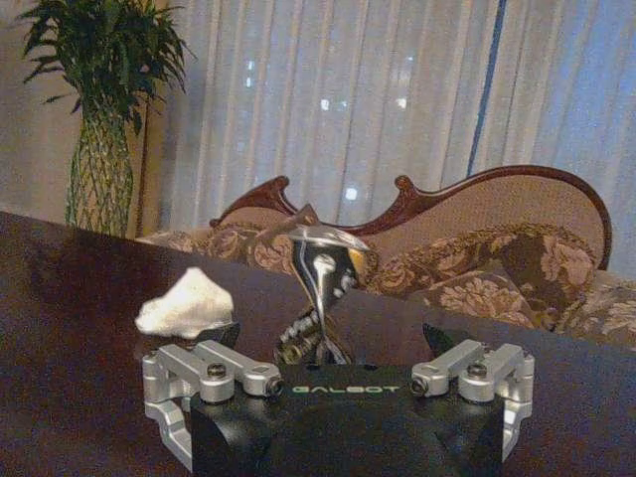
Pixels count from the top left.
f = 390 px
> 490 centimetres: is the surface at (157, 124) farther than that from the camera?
no
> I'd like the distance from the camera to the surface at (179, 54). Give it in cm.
205.0 centimetres
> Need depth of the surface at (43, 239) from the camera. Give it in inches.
21.3 inches
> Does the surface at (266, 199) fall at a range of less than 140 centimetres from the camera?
no
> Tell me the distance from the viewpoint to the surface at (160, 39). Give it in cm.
185.7 centimetres
